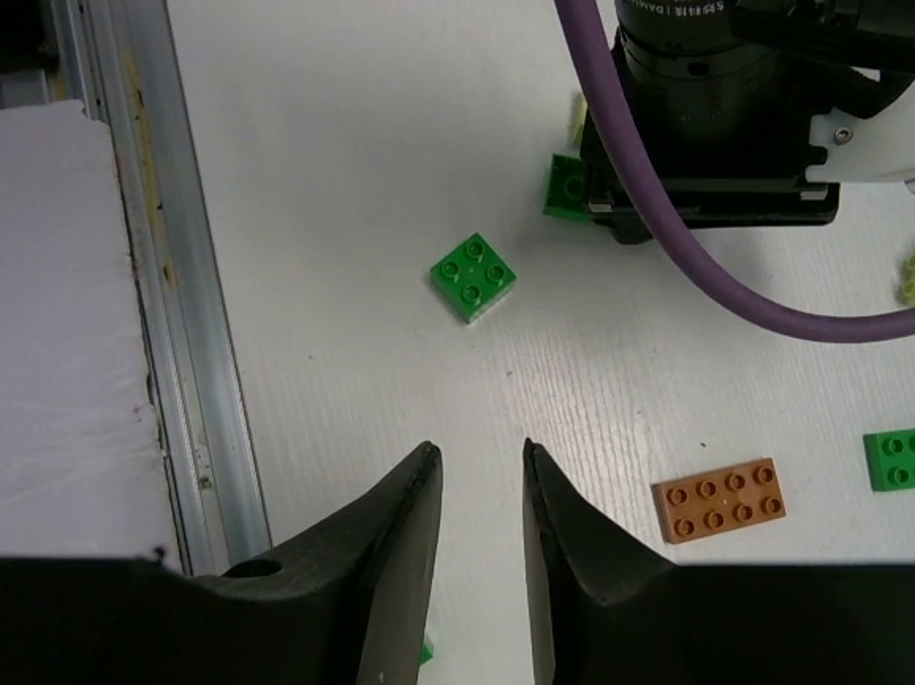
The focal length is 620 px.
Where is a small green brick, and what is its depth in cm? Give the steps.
Location: (472, 277)
Endpoints: (451, 252), (493, 303)
Apparent span = √((493 - 451)² + (303 - 252)²) = 66 px
Real span ≈ 3.4 cm
Distance = focal length × real span / apparent span = 620 × 3.4 / 66 = 31.9 cm
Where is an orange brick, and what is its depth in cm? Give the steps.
Location: (725, 499)
Endpoints: (659, 516), (777, 486)
Apparent span = √((777 - 659)² + (516 - 486)²) = 122 px
Real span ≈ 6.5 cm
Distance = focal length × real span / apparent span = 620 × 6.5 / 122 = 33.0 cm
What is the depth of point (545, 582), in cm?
8.5
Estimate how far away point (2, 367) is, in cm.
29.9
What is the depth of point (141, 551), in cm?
29.5
